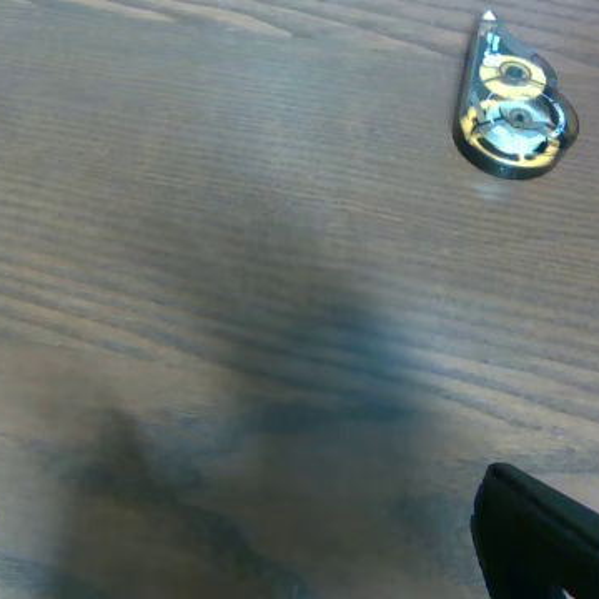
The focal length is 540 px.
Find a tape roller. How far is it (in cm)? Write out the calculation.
Location: (514, 118)
Edge pixels: (466, 73), (558, 157)
Span in pixels = sqrt((558 - 466)^2 + (157 - 73)^2) = 125 px
Physical span: about 5.5 cm
Distance from the camera = focal length * physical span / span in pixels = 540 * 5.5 / 125 = 23.8 cm
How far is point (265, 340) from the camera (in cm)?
19.3
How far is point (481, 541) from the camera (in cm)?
9.3
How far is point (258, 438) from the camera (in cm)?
17.7
